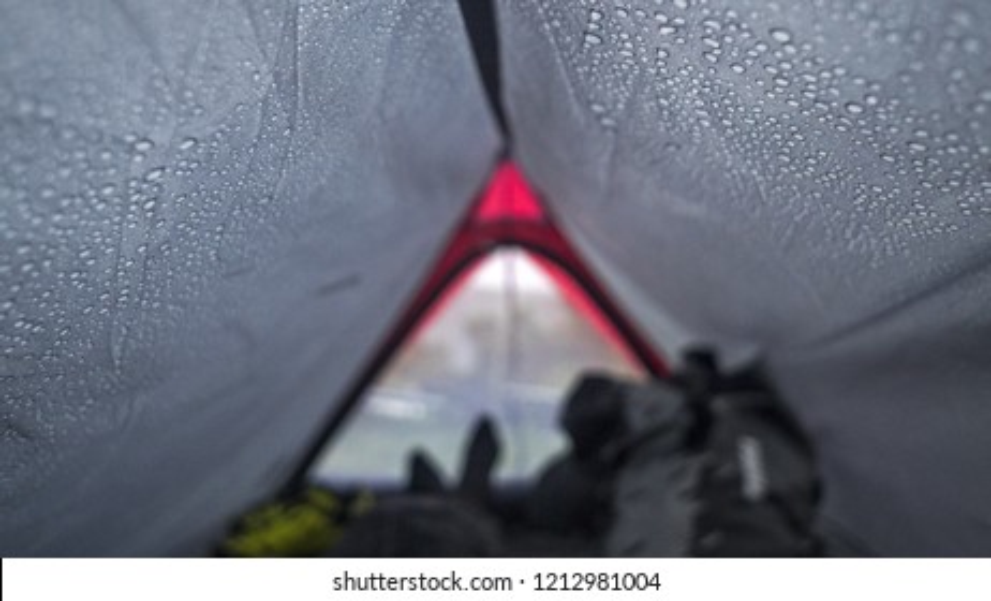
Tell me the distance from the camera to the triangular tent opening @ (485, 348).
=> I'd estimate 6.9 ft.
